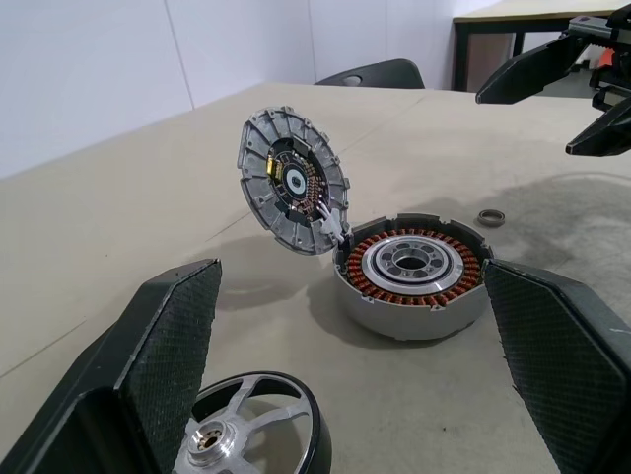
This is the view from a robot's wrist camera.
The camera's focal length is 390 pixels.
(1) How much depth separates point (147, 378) from point (469, 187)? A rough figure will do.
Solution: 28 cm.
(2) Is point (175, 350) at less than 3.3 cm from the camera? Write 1 for yes and 0 for no.
Solution: 0
(3) What's the depth of point (460, 185) in this frame? A rough figure will do.
Solution: 35 cm.
(4) In terms of distance to the camera, which is greater: point (160, 369) or point (473, 321)?
Solution: Point (473, 321).
(5) what depth is point (300, 422) at
A rough figure will do.
Solution: 17 cm.
